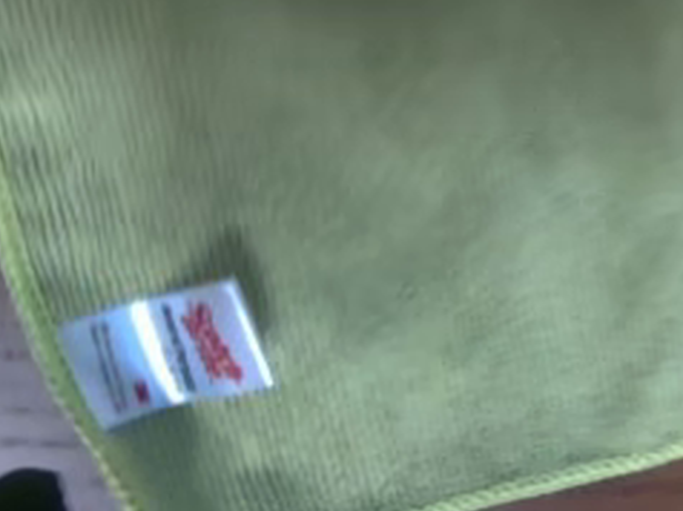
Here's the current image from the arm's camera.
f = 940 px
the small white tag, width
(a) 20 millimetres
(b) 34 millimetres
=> a
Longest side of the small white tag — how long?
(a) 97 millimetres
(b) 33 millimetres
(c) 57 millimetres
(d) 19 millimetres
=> b
